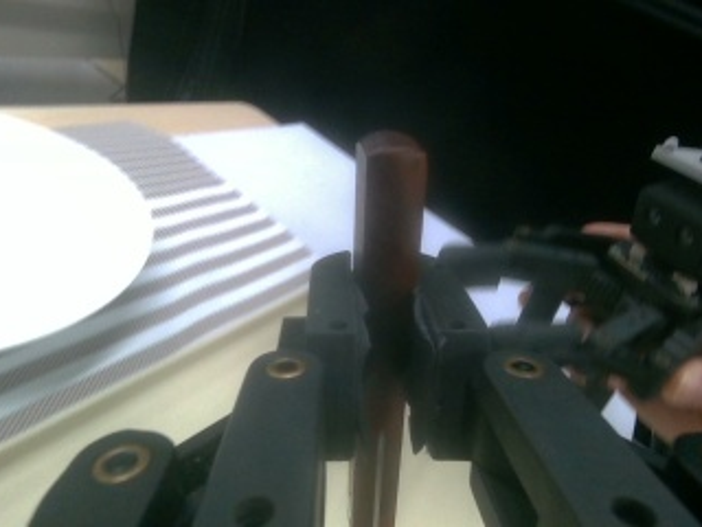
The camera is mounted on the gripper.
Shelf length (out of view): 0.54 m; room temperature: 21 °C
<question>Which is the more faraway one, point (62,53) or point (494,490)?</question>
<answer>Point (62,53).</answer>
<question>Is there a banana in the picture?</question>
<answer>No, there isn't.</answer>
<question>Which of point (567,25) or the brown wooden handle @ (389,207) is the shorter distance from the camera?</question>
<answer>The brown wooden handle @ (389,207).</answer>
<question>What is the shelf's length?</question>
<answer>0.54 m</answer>
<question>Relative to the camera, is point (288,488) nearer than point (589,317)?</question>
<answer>Yep.</answer>
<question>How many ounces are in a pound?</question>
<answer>16 ounces</answer>
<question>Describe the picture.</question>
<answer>A black gripper holds an upright brown object above a pale table with a white round plate on a striped mat, while a hand and another black device are at the right.</answer>
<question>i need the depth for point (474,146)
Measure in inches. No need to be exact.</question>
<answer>34 in.</answer>
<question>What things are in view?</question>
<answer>A white round plate, a striped mat, a brown handle-like object, black grippers, a white sheet and part of a hand are in view.</answer>
